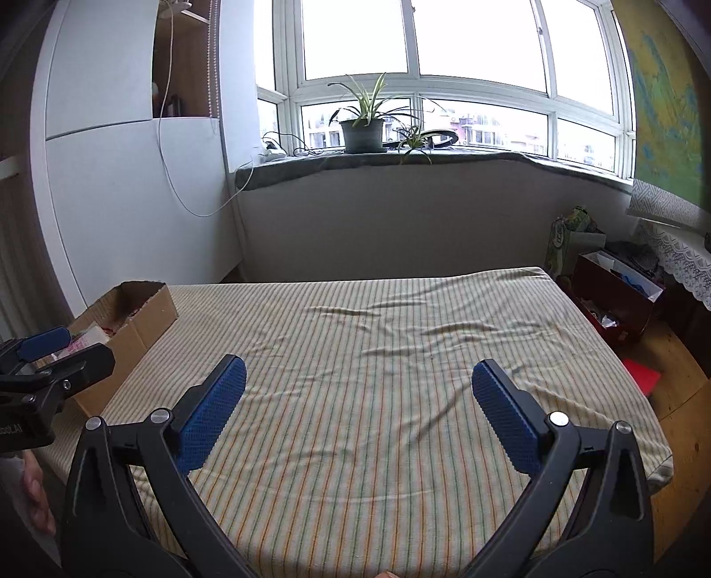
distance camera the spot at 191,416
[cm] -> 6.4 centimetres
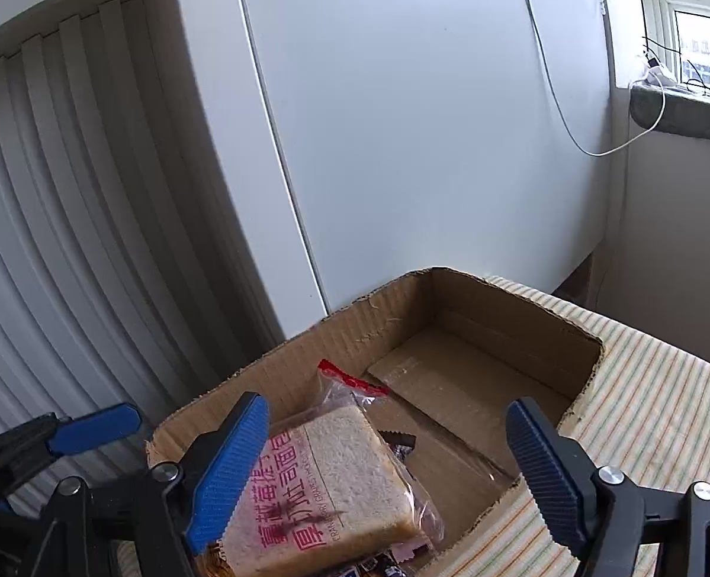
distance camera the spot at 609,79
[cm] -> 44.6 centimetres
